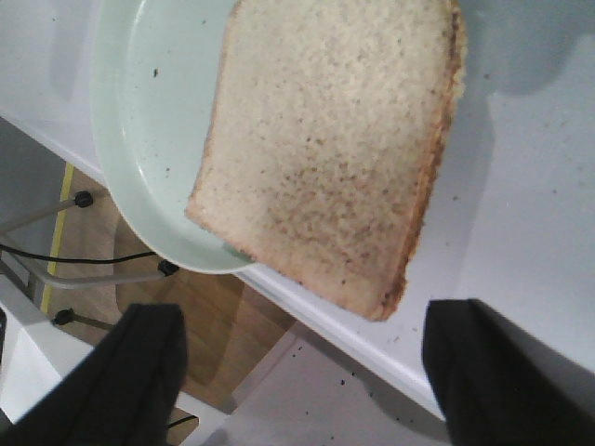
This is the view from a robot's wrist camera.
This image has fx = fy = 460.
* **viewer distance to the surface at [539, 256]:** 15.7 cm
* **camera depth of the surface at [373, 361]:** 19.8 cm
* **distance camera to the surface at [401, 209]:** 14.5 cm
